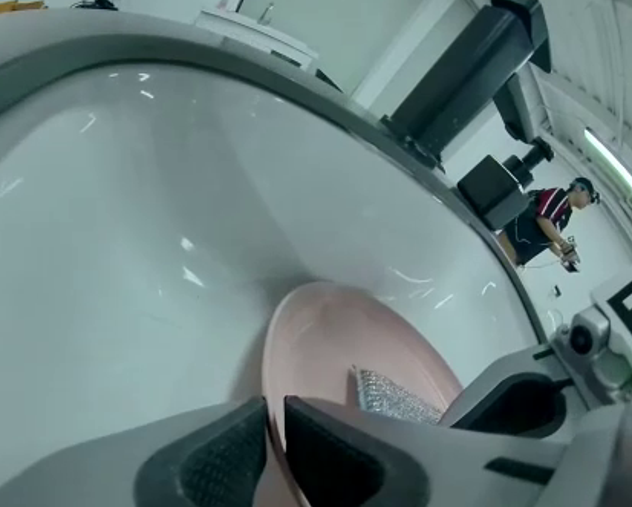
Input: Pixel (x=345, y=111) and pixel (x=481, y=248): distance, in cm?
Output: 23.4 cm.
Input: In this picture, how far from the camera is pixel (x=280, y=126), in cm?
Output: 12.5 cm.
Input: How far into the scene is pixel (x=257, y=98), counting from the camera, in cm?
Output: 10.8 cm.
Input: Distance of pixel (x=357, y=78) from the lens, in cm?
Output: 240.2 cm.
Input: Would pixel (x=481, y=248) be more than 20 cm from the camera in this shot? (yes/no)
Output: Yes.
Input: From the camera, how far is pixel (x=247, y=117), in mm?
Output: 115 mm.
